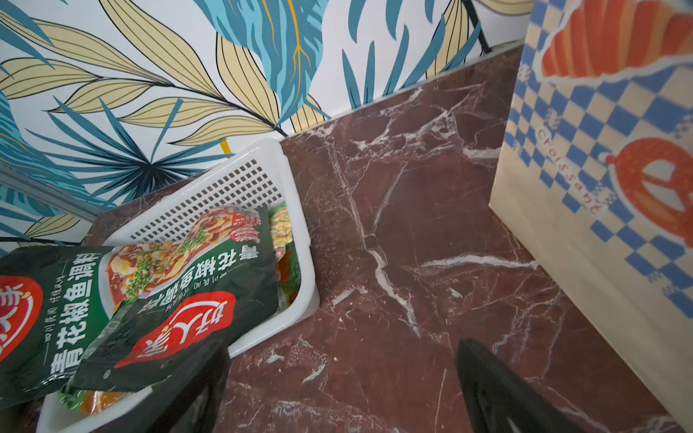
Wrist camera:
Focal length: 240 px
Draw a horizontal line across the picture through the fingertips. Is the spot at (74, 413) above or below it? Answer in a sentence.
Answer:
In the picture, the spot at (74, 413) is below the fingertips.
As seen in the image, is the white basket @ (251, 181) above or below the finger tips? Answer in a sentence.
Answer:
The white basket @ (251, 181) appears above the finger tips in the image.
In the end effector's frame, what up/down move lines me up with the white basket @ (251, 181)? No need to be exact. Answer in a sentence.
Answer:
The up/down move of the end effector in its own frame that lines it up with the white basket @ (251, 181) is 5 centimeters down.
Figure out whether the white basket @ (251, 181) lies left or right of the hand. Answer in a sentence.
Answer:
To center on the white basket @ (251, 181), the arm must translate left.
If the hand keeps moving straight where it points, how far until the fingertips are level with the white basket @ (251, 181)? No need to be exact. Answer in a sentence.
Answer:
In the gripper's forward direction, the gap from the tips to the white basket @ (251, 181) measures 32 centimeters.
